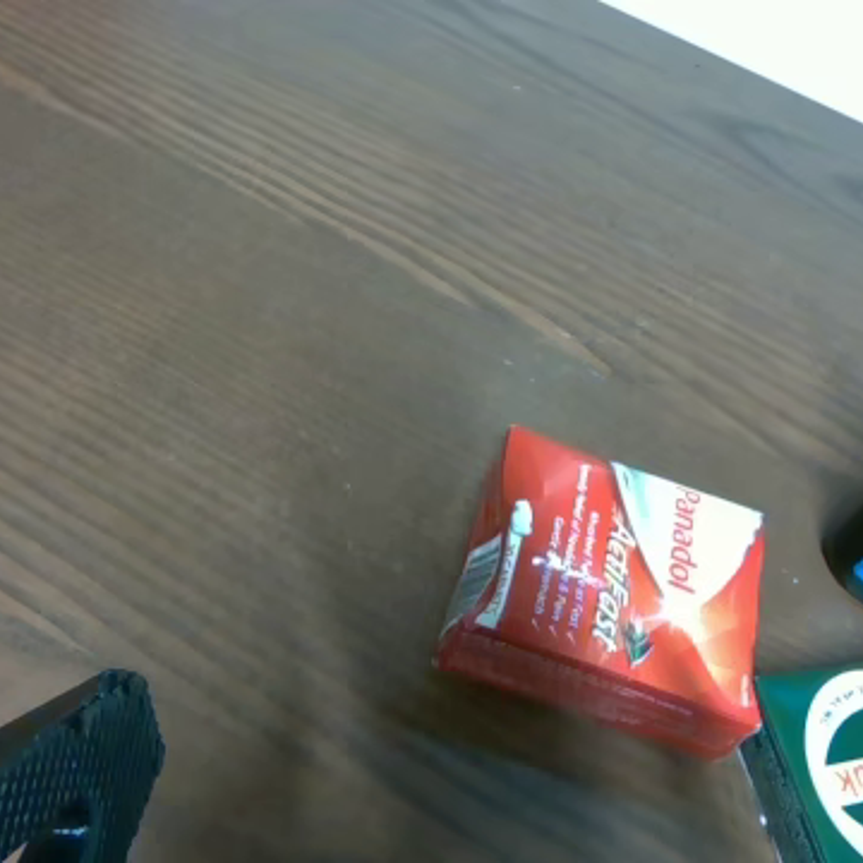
Operator: Which vertical line of a 3x3 composition grid lies closer to the red box @ (x=605, y=595): left or right?
Robot: right
Operator: If the robot turns its camera a little to the right, does the red box @ (x=605, y=595) move toward the middle of the view?
Robot: yes
